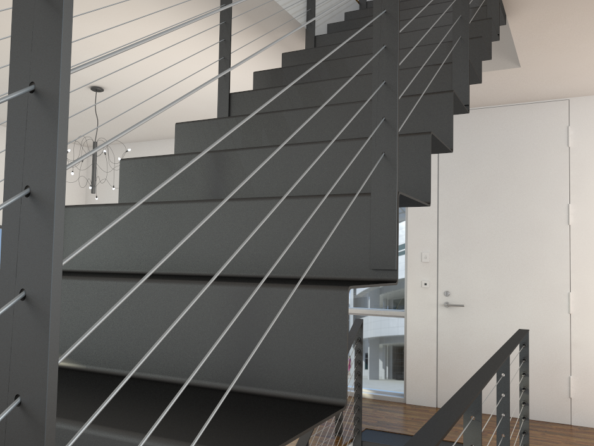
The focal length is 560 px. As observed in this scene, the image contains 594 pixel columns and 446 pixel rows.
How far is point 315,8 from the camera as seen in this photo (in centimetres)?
292

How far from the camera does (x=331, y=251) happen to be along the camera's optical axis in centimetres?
107

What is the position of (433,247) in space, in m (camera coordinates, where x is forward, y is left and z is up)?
(4.17, -1.02, -0.18)

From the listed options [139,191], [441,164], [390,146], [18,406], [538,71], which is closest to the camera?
[18,406]

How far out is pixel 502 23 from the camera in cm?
260

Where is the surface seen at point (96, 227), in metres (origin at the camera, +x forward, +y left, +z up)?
(1.35, 0.48, -0.01)

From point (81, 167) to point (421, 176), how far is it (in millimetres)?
5184

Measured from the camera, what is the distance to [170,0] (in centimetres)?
254

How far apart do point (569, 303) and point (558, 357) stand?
0.37m

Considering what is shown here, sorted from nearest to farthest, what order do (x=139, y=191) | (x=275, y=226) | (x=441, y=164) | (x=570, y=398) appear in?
(x=275, y=226) → (x=139, y=191) → (x=570, y=398) → (x=441, y=164)

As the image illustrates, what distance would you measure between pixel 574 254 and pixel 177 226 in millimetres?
3290

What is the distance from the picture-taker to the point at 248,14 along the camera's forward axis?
8.76 ft

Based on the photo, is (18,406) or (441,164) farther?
(441,164)

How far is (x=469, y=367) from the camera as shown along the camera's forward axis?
3.98 m

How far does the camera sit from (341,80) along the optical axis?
1.90m

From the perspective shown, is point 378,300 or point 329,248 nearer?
point 329,248

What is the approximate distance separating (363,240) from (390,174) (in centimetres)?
13

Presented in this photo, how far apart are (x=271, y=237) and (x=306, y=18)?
198cm

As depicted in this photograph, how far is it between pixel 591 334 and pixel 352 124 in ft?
9.52

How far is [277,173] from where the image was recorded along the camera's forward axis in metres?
1.42

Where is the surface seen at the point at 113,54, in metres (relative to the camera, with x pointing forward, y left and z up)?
(0.43, 0.14, 0.13)

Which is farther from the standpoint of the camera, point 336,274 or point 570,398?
point 570,398

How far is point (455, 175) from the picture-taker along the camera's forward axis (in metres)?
4.13
